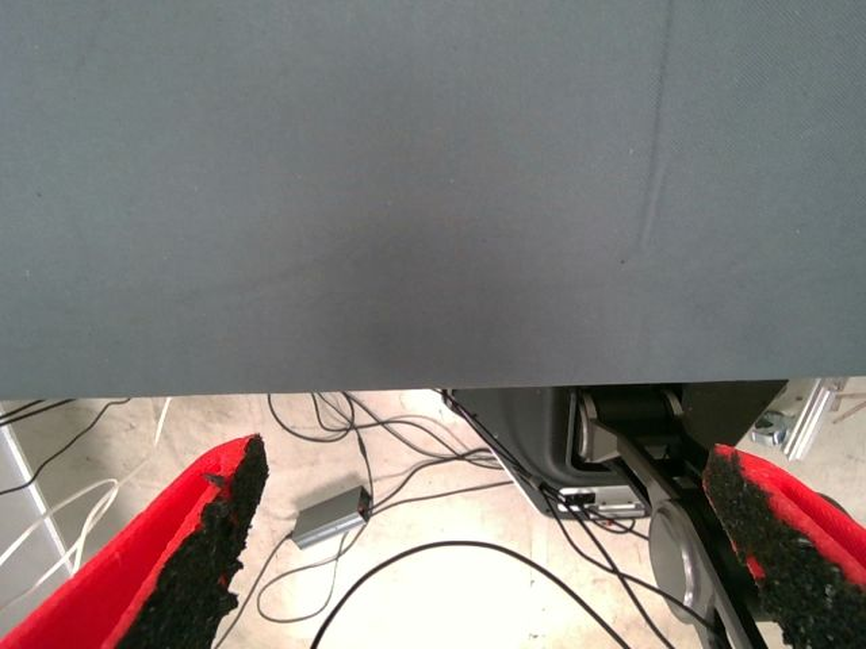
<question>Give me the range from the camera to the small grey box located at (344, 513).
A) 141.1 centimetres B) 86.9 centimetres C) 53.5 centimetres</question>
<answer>A)</answer>
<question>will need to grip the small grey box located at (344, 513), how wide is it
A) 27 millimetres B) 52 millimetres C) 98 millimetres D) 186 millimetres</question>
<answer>C)</answer>
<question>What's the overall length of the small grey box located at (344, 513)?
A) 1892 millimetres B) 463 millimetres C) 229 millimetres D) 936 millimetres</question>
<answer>C)</answer>
